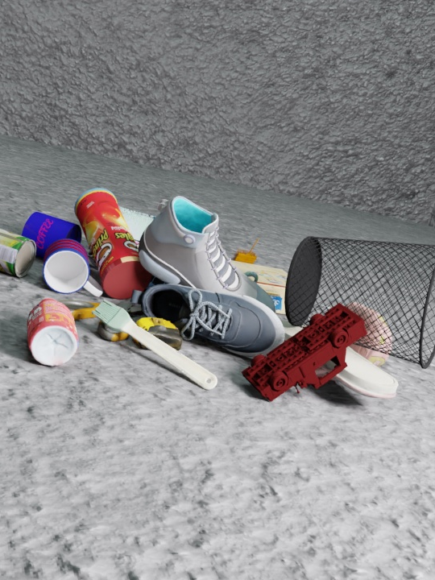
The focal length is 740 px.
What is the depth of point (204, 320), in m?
1.071
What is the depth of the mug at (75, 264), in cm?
122.9
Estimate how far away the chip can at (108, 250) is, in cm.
129.3
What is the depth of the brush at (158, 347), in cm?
101.4
